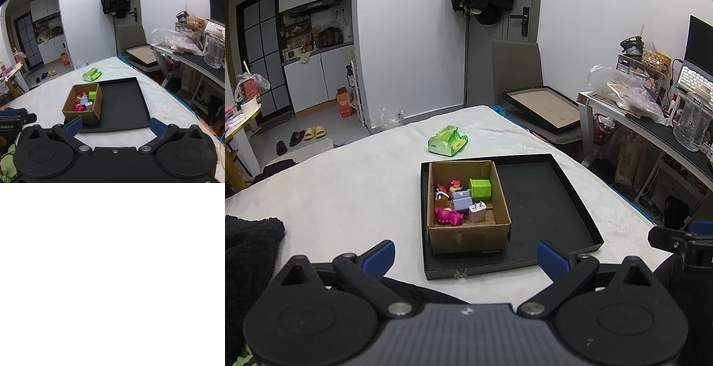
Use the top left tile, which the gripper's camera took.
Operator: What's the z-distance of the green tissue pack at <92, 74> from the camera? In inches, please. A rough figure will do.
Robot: ~31 in
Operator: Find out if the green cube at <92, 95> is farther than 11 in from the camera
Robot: yes
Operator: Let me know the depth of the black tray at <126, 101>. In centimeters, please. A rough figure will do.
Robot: ~56 cm
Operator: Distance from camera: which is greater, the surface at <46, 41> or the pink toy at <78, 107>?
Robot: the surface at <46, 41>
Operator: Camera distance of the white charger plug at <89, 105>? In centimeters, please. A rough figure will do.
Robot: ~50 cm
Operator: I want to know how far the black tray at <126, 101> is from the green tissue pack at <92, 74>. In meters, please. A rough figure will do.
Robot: ~0.38 m
